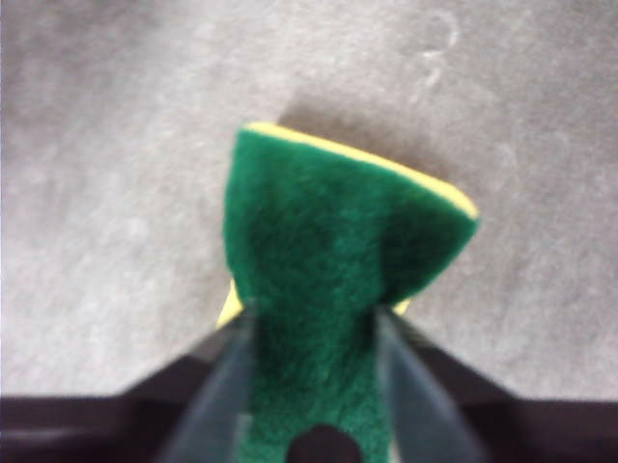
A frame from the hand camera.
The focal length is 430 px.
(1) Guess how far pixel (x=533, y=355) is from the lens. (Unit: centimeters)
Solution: 14.1 centimeters from the camera.
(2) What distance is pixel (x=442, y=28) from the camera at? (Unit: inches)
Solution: Close to 5.3 inches.
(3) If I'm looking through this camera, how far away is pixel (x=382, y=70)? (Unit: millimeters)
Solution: Roughly 136 millimeters.
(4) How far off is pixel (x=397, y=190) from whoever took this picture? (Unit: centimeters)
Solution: I'd say 11.7 centimeters.
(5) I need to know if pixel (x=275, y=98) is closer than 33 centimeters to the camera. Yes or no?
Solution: yes
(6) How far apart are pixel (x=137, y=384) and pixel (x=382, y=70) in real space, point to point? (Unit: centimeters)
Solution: About 11.0 centimeters, straight-line.
